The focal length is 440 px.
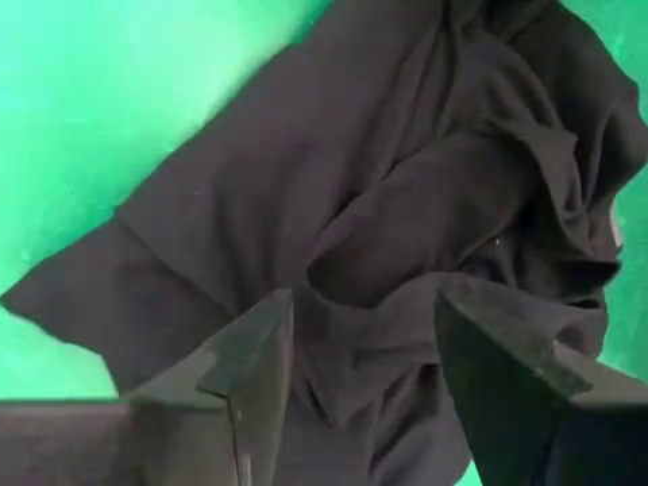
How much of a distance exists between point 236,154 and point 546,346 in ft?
0.382

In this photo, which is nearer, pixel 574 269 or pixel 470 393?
pixel 470 393

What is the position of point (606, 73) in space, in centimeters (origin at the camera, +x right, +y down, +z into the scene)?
(10.3, -6.2, 15.8)

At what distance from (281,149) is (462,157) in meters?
0.070

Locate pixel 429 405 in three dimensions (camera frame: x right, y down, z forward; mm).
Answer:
(47, 72, 193)

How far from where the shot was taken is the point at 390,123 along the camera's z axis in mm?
168

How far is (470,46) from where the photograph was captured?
16.9 centimetres

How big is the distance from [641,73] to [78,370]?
0.290 meters

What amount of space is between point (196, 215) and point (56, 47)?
0.214 ft

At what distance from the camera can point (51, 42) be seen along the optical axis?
0.130 m

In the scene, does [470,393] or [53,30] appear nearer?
[470,393]

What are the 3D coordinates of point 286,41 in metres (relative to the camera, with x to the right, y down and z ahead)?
(-0.013, -0.072, 0.156)

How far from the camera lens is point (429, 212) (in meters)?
0.172

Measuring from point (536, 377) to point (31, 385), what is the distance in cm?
15.3

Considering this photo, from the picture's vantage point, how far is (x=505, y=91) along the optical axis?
0.541ft

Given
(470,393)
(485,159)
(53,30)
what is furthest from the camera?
(485,159)

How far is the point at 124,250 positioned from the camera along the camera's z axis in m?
0.145

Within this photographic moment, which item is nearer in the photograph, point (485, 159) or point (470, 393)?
point (470, 393)

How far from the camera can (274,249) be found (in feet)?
0.525

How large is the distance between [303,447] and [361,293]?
0.069 m

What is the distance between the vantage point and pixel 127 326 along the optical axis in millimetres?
149

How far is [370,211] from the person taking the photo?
0.557ft

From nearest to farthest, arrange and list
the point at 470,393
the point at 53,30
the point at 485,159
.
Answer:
the point at 470,393
the point at 53,30
the point at 485,159
